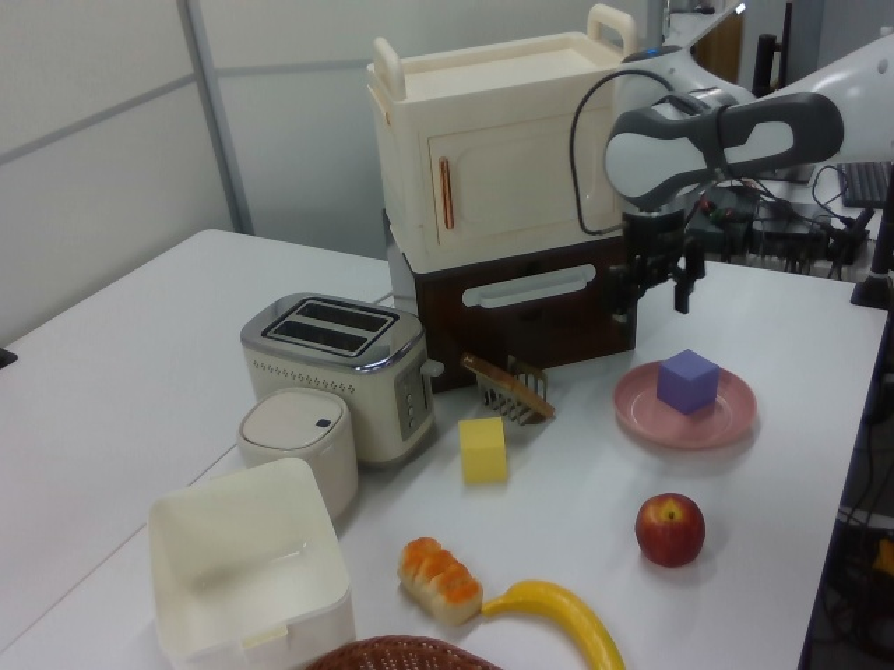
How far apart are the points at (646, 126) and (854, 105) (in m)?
0.197
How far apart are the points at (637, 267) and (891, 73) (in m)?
0.410
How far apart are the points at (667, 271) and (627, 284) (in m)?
0.051
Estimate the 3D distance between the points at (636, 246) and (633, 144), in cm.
21.1
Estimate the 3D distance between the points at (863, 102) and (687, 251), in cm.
40.9
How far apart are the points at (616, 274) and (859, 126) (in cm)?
37.4
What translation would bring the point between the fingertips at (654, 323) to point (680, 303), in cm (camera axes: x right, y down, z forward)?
3.7, -2.6, 0.8
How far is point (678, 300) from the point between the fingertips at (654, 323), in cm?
4.6
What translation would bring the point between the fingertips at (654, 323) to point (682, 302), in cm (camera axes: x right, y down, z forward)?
3.8, -2.8, 0.4
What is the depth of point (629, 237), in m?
1.032
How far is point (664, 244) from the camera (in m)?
1.016
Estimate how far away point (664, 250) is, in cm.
102.0
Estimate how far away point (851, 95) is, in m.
0.689
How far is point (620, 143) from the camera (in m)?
0.850
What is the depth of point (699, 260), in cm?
108.9
